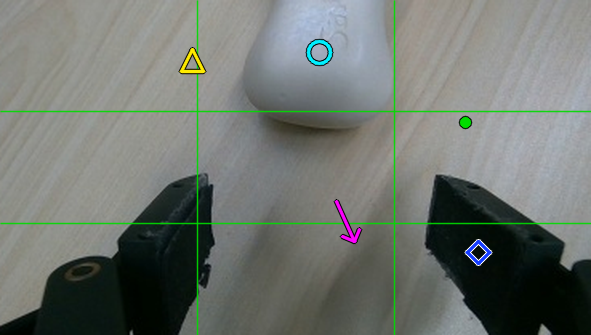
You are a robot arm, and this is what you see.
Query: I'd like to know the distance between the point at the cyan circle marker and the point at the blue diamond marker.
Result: 0.072 metres
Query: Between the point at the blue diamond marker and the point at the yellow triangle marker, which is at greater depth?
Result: the point at the yellow triangle marker
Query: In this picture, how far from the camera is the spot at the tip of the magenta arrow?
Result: 0.125 metres
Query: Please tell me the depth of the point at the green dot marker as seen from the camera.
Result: 0.132 metres
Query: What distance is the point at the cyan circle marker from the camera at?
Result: 0.109 metres
